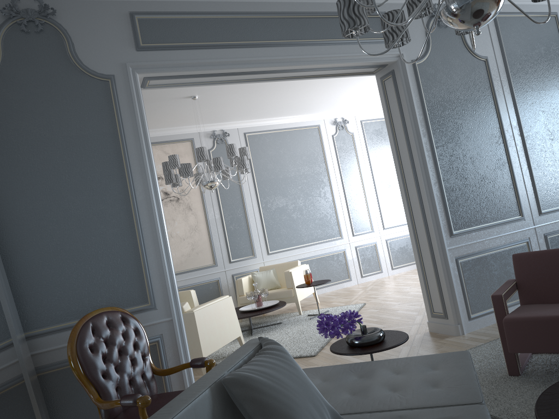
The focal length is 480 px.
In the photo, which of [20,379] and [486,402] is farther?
[486,402]

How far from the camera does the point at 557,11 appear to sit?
463 centimetres

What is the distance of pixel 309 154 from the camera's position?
297 inches

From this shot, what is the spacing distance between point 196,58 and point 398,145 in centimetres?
179

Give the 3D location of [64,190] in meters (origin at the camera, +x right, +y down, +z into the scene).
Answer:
(-1.23, -0.06, 2.77)

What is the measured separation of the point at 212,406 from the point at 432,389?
3.03 feet

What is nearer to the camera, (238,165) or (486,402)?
(486,402)

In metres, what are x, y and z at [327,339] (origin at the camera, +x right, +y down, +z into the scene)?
(0.43, 1.25, 4.37)

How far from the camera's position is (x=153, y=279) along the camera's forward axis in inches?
114

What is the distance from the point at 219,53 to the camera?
3246mm

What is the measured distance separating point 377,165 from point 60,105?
5.93 meters

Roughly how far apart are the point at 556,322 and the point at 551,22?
3.37 meters

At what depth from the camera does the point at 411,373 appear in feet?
6.53

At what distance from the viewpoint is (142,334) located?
2.69m

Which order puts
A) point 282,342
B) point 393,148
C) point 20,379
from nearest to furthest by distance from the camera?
point 20,379
point 393,148
point 282,342

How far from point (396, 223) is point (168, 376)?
19.0 ft

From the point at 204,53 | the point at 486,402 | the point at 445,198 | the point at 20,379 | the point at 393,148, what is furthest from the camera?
the point at 393,148

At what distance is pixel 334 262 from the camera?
24.5 feet

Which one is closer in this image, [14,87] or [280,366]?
[280,366]

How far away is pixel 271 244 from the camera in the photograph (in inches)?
280

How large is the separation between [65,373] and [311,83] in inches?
171

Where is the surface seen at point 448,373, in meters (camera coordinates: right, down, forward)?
(0.67, 0.68, 1.91)

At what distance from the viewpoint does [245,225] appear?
699cm
